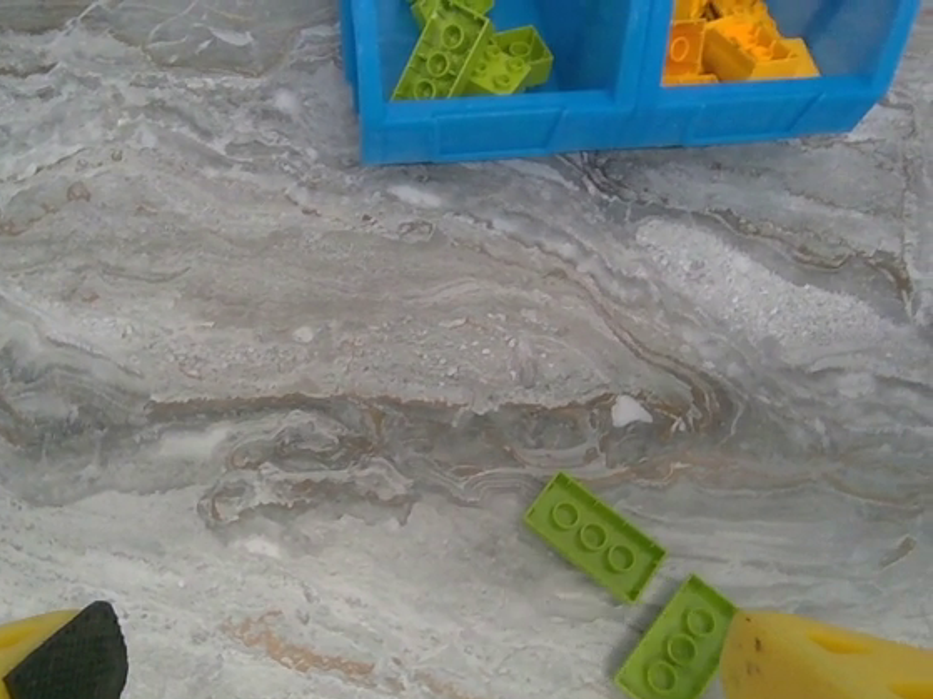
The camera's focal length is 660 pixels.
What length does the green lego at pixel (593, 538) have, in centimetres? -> roughly 6.3 centimetres
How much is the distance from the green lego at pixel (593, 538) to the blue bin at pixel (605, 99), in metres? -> roughly 0.238 metres
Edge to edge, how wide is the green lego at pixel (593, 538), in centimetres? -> roughly 3.3 centimetres
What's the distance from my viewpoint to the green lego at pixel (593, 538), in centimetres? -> roughly 31.4 centimetres
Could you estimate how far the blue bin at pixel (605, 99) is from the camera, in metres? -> roughly 0.360 metres
